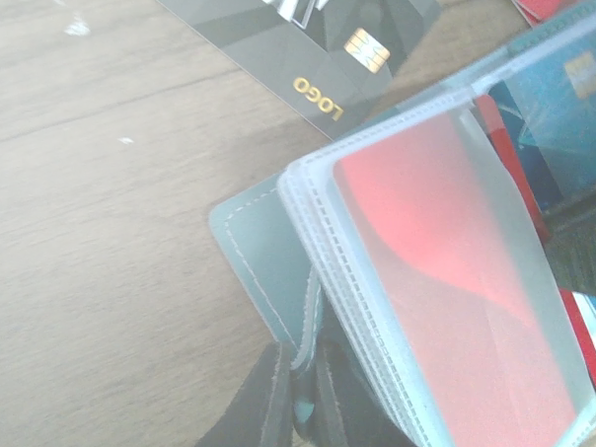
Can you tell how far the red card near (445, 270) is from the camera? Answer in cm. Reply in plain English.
It's about 8.8 cm away.
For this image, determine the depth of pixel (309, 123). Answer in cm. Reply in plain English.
About 10.5 cm from the camera.
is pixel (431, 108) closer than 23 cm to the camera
yep
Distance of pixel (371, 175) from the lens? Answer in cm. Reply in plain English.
8.4 cm or so.
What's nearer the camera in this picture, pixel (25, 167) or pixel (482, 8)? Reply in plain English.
Pixel (25, 167) is closest.
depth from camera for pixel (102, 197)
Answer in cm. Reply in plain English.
Its depth is about 9.5 cm.
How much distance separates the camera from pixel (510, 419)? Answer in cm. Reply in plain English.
Looks like 9.0 cm.
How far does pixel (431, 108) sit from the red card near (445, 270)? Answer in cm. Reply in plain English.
I get 3.9 cm.
